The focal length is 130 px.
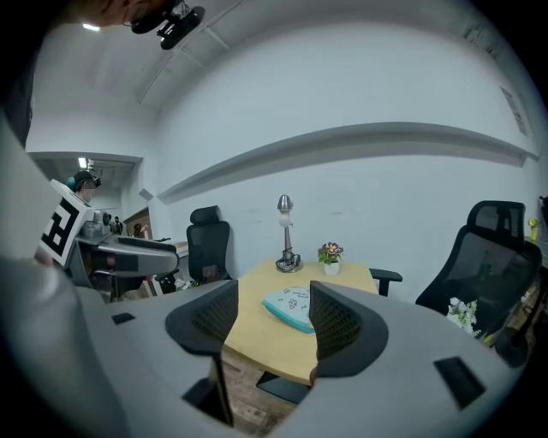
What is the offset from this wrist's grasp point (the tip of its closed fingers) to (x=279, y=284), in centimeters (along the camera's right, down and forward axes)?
(3.9, 24.6, 42.8)

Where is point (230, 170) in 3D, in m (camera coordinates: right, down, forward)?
(-0.388, -0.437, 1.134)

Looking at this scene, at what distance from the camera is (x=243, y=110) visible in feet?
2.770

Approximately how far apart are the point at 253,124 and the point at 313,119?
1.409 ft

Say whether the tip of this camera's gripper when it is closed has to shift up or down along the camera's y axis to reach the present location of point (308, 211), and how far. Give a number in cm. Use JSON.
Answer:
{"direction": "up", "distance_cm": 9.3}

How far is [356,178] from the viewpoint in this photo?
735mm

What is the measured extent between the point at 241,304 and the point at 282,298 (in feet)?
0.576

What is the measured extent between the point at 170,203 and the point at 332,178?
215.0 centimetres

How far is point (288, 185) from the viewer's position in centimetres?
93.1

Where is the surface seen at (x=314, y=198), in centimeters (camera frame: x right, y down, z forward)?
(29.4, -12.8, 86.5)

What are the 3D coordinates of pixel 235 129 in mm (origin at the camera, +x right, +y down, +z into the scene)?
(-297, -701, 891)

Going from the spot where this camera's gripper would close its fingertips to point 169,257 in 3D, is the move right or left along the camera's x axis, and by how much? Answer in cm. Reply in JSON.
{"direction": "left", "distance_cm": 12.2}

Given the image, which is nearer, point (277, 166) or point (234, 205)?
point (277, 166)

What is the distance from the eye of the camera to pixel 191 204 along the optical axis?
143.5cm

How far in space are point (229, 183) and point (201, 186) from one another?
0.433 meters

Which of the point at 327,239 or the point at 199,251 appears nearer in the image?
the point at 327,239

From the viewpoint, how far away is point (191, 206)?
143.9 centimetres

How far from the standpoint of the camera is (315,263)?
0.701 metres

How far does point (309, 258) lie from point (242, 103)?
1359 mm

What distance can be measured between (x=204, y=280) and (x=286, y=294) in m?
1.013

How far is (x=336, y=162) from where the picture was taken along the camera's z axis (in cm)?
77.6

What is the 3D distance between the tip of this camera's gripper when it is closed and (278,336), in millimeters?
308

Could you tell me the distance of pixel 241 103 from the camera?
84.4cm

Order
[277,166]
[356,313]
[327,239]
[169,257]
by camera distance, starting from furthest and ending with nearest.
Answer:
[277,166] → [327,239] → [169,257] → [356,313]

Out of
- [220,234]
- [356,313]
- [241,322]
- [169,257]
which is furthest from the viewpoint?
[220,234]

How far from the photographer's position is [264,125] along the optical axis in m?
0.790
